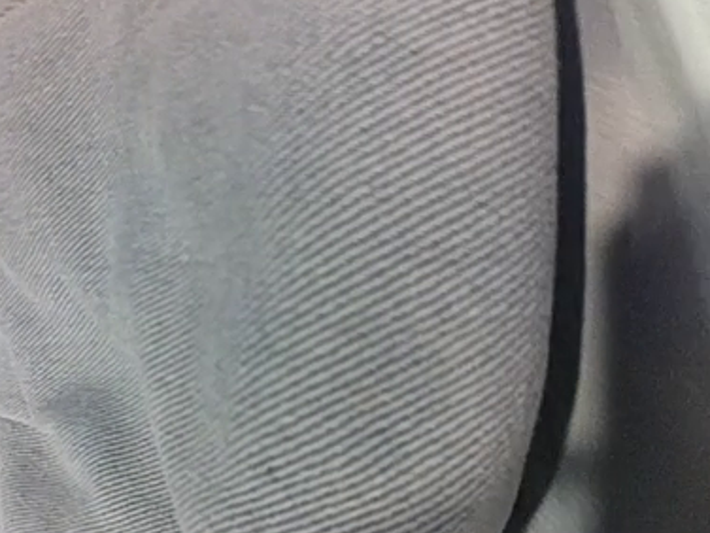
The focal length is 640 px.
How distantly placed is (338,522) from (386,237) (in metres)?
0.03

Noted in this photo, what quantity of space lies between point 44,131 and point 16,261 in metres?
0.03

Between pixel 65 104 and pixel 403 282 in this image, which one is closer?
pixel 403 282

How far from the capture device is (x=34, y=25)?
0.417 feet

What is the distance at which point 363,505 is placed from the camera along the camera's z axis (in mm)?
72

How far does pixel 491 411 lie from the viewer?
0.252 ft

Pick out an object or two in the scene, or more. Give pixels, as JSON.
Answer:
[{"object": "jeans", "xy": [252, 244]}]

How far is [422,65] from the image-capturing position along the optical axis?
76 millimetres

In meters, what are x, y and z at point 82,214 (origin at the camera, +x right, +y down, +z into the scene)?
(-0.055, -0.011, 0.123)

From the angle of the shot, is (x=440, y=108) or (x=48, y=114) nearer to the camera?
(x=440, y=108)

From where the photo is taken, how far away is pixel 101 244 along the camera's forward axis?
120 mm

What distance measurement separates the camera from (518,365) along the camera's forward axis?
7.9cm

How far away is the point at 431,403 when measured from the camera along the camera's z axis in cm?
7.5

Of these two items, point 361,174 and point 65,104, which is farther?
point 65,104

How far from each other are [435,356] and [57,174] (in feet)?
0.30

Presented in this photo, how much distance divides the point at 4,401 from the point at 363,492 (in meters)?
0.12

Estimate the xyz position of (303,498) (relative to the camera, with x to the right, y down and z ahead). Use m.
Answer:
(-0.006, 0.027, 0.073)

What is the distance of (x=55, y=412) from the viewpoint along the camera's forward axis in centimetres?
13.5
